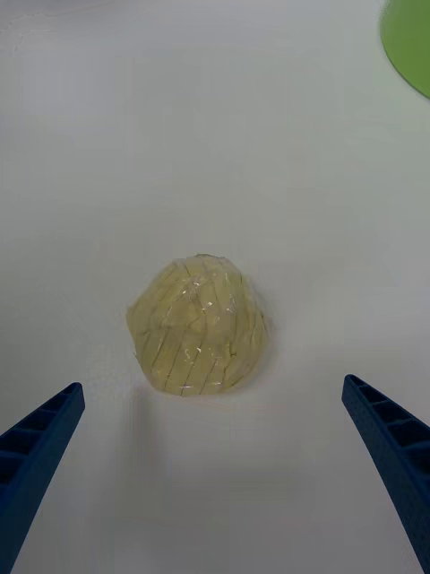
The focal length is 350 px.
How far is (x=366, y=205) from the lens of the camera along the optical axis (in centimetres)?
22.9

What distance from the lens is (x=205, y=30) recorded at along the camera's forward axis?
0.891 feet

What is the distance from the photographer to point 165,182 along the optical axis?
0.232m

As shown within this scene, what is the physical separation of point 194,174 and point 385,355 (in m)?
0.163

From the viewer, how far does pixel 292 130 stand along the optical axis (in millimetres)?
245

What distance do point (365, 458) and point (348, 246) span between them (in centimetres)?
12.3

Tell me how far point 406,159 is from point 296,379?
171 mm

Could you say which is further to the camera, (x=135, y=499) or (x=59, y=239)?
(x=59, y=239)

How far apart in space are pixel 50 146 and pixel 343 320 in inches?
8.77

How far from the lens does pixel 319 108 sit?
252mm

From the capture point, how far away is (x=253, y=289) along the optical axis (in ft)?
0.695

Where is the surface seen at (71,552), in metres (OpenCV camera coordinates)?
(-0.069, 0.130, 0.171)

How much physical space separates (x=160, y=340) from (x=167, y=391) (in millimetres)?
26

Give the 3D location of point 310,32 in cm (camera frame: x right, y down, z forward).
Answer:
(7.8, -20.1, 27.2)

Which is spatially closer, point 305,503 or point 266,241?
point 305,503

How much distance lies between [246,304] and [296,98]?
184 mm

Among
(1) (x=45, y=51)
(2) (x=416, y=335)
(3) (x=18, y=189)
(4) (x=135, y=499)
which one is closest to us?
(4) (x=135, y=499)

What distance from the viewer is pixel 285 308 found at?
20.9 cm

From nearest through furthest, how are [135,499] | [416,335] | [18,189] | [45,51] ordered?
[135,499], [416,335], [18,189], [45,51]

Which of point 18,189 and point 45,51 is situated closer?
point 18,189

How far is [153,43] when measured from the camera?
267mm

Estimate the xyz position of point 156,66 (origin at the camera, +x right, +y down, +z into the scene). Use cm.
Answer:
(-4.1, -16.6, 26.0)

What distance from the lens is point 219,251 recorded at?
218 mm
